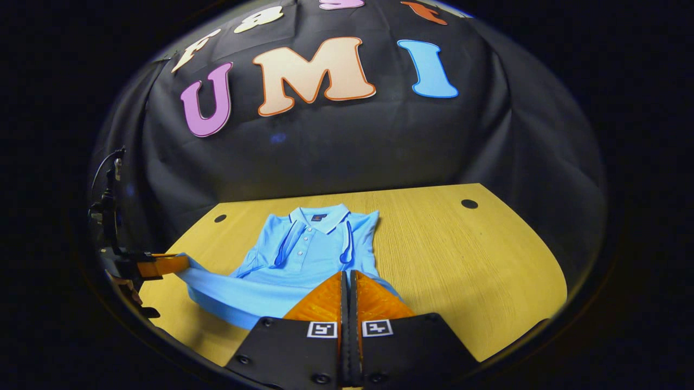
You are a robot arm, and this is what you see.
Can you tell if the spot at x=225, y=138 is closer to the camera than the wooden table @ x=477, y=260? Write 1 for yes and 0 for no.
0
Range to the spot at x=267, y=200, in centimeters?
60 centimeters.
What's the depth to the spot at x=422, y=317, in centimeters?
6 centimeters from the camera.
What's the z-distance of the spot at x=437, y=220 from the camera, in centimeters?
Somewhere near 39 centimeters.
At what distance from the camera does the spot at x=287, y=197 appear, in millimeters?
596 millimeters or so.
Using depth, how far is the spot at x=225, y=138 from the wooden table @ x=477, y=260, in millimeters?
About 782 millimeters.
